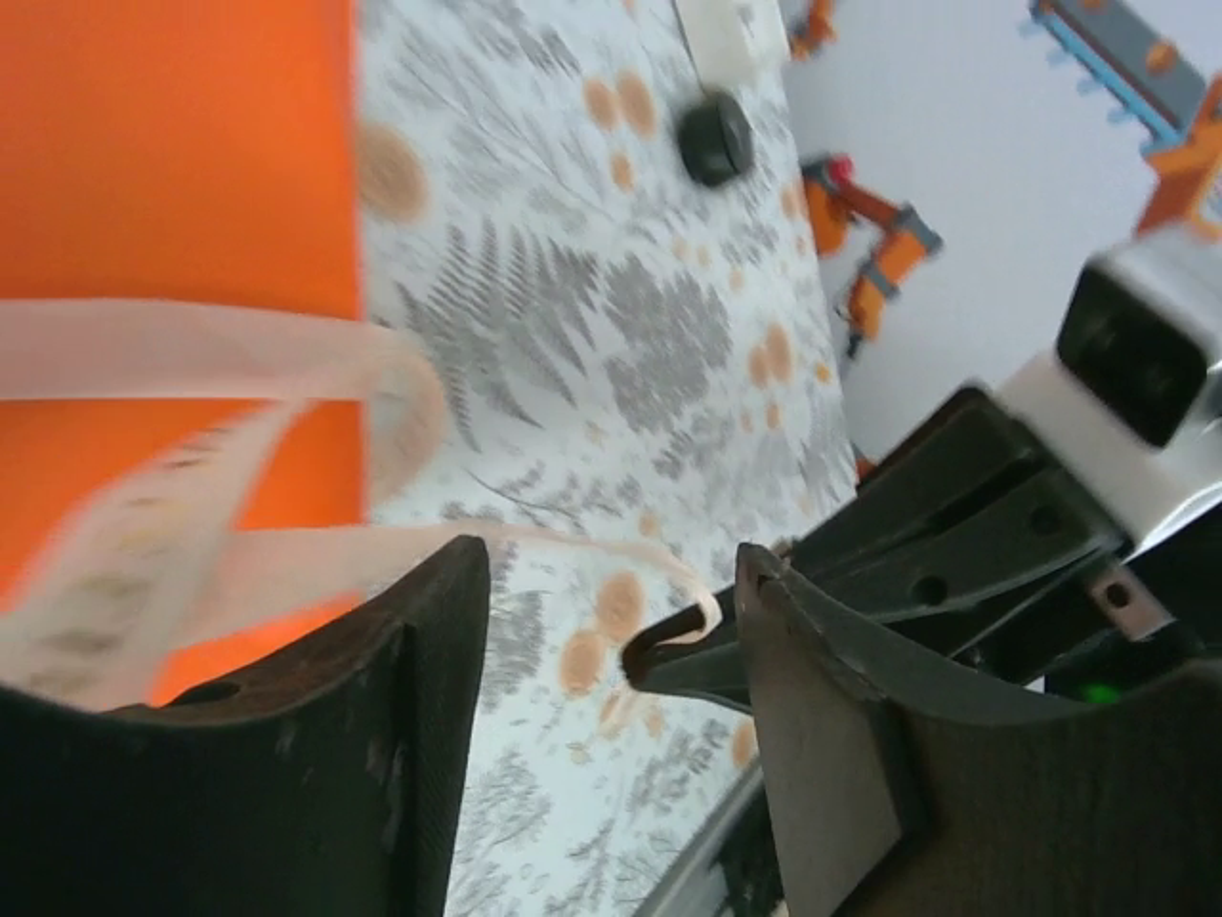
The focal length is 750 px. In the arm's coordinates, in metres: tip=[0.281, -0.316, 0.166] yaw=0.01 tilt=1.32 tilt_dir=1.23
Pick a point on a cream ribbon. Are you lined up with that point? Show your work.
Cream ribbon: pixel (146, 572)
Spot straight below the gripper: (313, 585)
Error right in the image ≈ -0.045 m
Error up in the image ≈ -0.001 m
Image right, in the arm's axes = (cos(yaw), sin(yaw)) = (cos(0.01), sin(0.01)) = (1.000, 0.010)
Image up, in the arm's axes = (-sin(yaw), cos(yaw)) = (-0.010, 1.000)
Move = error right × image right + error up × image up = -0.045 × (1.000, 0.010) + (-0.001) × (-0.010, 1.000) = (-0.045, -0.001) m
New position = tip + move = (0.281, -0.316) + (-0.045, -0.001) = (0.236, -0.317) m
Distance to move = √((-0.045)² + (-0.001)²) = 0.045 m
Lined up (within 0.02 m)? 0.045 ≥ 0.02, so no
